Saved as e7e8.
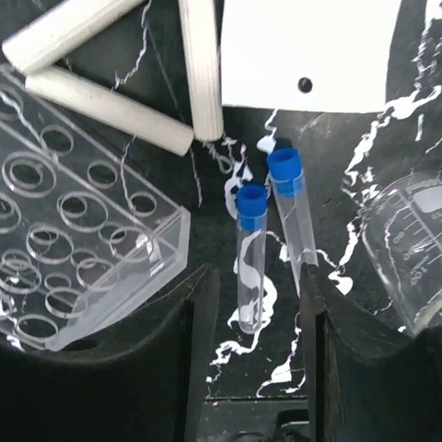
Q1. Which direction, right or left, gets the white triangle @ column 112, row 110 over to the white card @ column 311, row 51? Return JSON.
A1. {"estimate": "right"}

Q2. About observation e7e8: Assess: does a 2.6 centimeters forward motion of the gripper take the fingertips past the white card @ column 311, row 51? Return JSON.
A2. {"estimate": false}

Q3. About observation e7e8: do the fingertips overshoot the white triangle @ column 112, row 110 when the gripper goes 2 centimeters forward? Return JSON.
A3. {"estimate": false}

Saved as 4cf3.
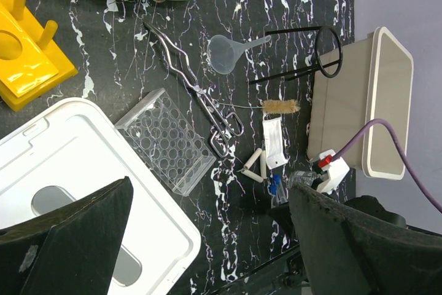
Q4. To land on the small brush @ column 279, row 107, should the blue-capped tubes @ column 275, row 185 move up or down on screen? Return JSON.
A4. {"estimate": "up"}

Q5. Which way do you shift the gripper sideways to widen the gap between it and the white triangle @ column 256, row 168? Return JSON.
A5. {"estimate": "left"}

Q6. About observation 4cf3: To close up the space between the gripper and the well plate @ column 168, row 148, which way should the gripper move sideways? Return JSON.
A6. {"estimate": "left"}

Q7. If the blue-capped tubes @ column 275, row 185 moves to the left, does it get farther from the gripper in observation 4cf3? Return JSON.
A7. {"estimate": false}

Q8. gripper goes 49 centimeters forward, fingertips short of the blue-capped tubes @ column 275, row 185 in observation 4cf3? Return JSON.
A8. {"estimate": false}

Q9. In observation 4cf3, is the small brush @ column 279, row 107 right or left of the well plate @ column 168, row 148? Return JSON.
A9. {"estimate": "right"}

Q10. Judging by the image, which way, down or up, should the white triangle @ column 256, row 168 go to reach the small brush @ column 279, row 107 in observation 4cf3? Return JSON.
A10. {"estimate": "up"}

